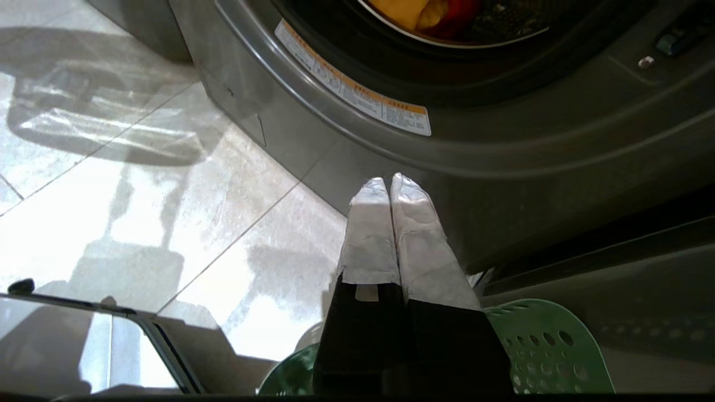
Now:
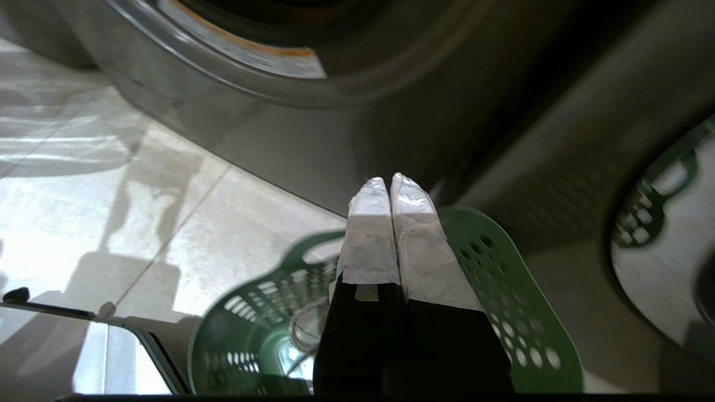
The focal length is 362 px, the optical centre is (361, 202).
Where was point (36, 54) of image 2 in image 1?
[138, 40]
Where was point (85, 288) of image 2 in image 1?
[144, 281]
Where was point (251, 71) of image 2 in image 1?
[351, 111]
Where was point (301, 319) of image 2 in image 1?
hidden
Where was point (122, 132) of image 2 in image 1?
[201, 130]
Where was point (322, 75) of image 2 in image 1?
[427, 133]
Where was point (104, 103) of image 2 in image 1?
[190, 98]
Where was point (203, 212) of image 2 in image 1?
[264, 225]
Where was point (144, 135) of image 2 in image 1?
[221, 137]
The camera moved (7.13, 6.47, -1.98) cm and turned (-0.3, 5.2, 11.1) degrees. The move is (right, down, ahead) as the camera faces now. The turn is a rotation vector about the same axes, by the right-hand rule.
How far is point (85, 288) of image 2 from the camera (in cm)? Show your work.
In image 1: (144, 281)
Lens distortion: small
With the camera's turn undone = (144, 281) rotated by (0.3, -5.2, -11.1) degrees = (118, 330)
Parallax in y = 330 − 288 = 42 px
Pixels from centre = 330 − 202 = 128 px
Depth = (focal length × move down − pixels from centre × move ahead) / parallax = (362 × 6.47 − 128 × (-1.98)) / 42 = (2342.14 − (-253.44)) / 42 = 2595.58 / 42 = 61.8 cm
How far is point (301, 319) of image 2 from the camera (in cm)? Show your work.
In image 1: hidden, so can't triangulate
Depth by eye ≈ 65.7 cm
